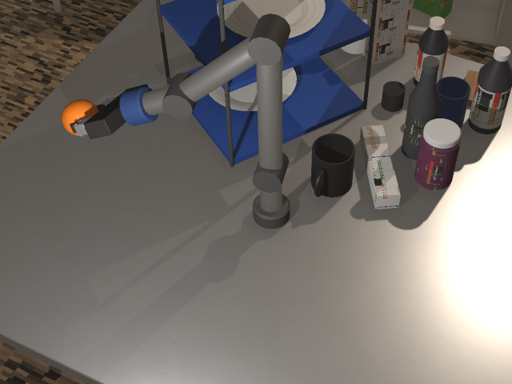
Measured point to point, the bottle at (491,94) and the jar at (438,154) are 0.7 feet apart.
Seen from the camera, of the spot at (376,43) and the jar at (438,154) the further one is the spot at (376,43).
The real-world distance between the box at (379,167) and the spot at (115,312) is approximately 1.9 feet.
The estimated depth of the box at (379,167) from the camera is 5.3 feet.
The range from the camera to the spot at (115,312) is 4.8 feet.
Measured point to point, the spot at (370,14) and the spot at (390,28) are 0.2 feet apart.
